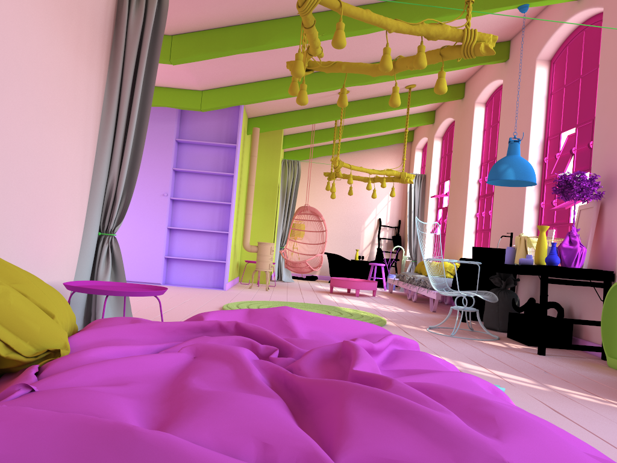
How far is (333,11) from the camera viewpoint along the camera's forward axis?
19.0 ft

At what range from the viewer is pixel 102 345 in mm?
1845

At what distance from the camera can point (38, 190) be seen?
3077 mm

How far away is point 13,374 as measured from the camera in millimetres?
1679

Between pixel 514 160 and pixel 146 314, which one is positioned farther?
pixel 514 160

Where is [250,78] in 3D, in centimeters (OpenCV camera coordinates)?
(-83, -227, 759)

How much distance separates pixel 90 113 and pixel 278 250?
8.34 m

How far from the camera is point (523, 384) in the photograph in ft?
11.7

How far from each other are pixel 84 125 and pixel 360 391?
312 cm

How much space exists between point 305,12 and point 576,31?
4.40m

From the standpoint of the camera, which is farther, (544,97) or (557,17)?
(544,97)

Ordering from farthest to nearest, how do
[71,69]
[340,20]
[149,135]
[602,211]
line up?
[149,135] → [602,211] → [340,20] → [71,69]

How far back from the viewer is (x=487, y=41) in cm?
388

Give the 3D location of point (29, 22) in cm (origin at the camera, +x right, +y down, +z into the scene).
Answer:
(-147, -113, 281)

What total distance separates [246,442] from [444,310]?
7.66 meters

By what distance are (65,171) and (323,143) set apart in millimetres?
10665

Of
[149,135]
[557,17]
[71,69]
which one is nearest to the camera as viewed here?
[71,69]

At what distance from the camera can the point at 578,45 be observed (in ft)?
21.0

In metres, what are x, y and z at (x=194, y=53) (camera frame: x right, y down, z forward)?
(-1.23, -1.98, 5.74)

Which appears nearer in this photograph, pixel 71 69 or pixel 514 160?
pixel 71 69

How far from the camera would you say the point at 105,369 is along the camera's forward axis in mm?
1467

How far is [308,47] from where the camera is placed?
437 centimetres

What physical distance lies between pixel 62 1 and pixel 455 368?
3.01m
